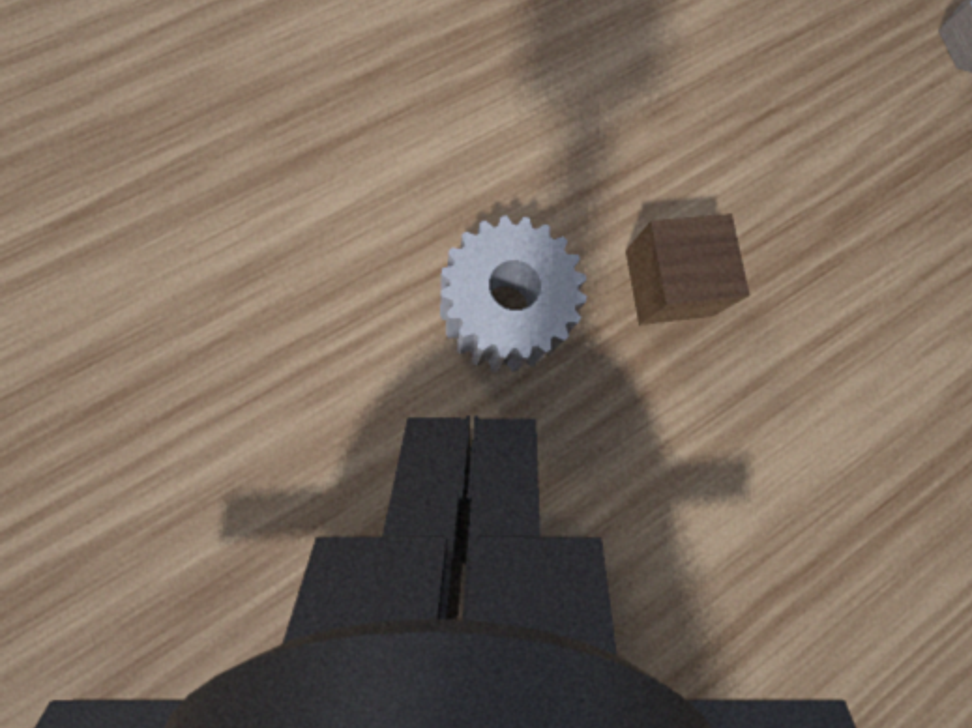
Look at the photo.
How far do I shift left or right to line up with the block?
right: 2.1 inches
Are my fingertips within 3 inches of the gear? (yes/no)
yes
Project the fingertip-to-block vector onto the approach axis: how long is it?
1.2 inches
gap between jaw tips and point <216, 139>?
4.4 inches
